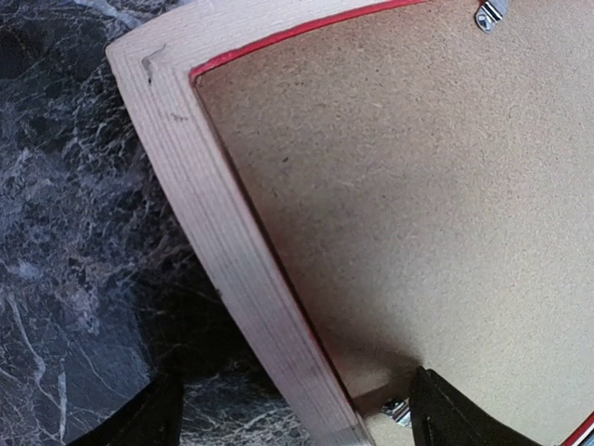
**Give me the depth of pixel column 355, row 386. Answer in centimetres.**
Around 10 cm.

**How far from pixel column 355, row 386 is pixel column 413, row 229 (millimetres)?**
Close to 57 mm.

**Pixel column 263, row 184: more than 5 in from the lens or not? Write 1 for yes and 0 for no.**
0

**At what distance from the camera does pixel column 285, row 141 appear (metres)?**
Somewhere near 0.08 m.

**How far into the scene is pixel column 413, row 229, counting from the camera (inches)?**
About 4 in from the camera.

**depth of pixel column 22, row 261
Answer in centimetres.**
It's about 8 cm away.

